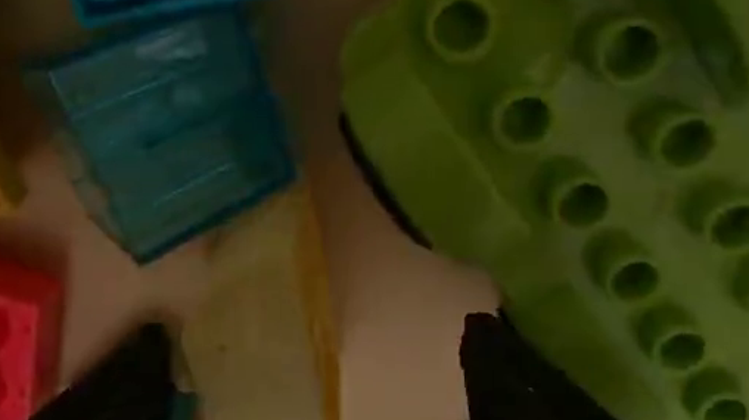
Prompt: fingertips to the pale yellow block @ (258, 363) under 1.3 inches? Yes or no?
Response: yes

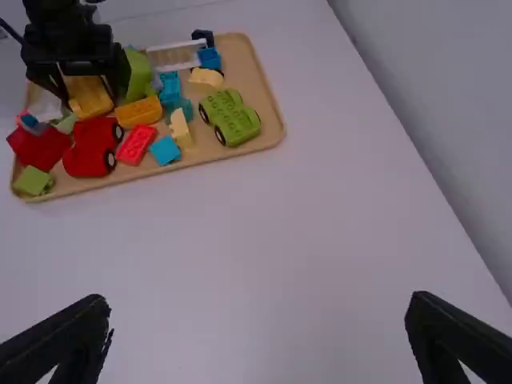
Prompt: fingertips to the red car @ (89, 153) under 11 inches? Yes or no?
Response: no

